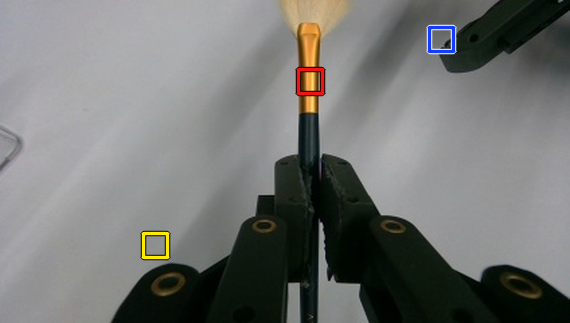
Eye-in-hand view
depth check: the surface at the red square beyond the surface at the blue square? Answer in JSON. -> {"result": false}
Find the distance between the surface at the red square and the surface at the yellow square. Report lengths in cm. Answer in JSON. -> {"result_cm": 12.2}
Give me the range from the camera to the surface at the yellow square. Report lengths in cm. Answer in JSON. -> {"result_cm": 15.6}
